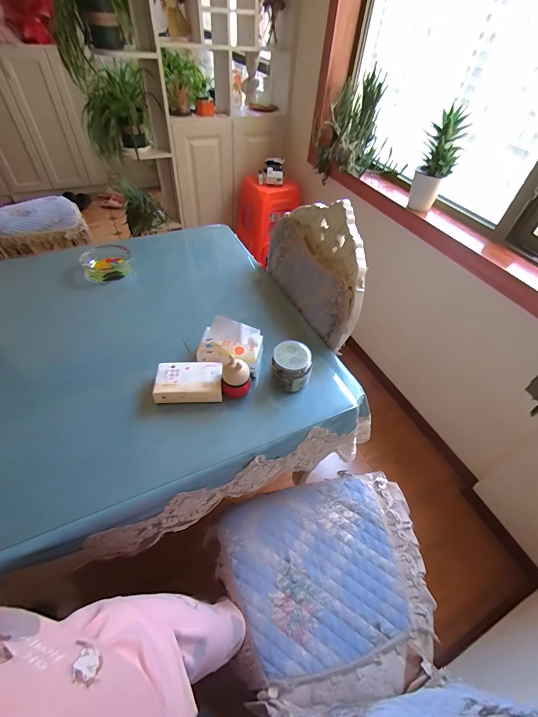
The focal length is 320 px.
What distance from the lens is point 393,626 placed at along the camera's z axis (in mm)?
765

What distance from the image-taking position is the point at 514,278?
1.175 m

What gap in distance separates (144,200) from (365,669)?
2.165 m

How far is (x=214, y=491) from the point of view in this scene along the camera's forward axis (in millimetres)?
746

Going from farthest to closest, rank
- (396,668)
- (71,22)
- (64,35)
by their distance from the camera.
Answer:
1. (71,22)
2. (64,35)
3. (396,668)

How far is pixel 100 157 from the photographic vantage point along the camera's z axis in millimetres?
1563

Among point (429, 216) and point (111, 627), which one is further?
point (429, 216)

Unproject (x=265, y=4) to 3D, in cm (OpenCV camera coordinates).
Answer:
(-1.5, -178.9, 159.1)

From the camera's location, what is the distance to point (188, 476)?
0.654 metres

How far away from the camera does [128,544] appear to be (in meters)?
0.730

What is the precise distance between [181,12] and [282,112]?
2.070ft

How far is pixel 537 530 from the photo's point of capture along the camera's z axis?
1.188 m

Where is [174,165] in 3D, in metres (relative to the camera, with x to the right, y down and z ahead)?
(-0.507, -1.037, 1.696)

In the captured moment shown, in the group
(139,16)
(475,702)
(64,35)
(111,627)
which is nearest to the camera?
(111,627)

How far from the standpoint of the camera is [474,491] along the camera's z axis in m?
1.434

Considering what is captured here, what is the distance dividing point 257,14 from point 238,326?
71.87 inches

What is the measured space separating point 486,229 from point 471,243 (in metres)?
0.062

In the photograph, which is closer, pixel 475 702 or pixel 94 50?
pixel 475 702

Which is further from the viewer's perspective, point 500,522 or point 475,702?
point 500,522

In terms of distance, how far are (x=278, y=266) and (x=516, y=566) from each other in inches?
58.96

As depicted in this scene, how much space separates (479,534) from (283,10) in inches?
106.67

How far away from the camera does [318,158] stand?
1639mm

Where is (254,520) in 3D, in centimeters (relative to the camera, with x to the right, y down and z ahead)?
(-4.1, 45.8, 88.9)
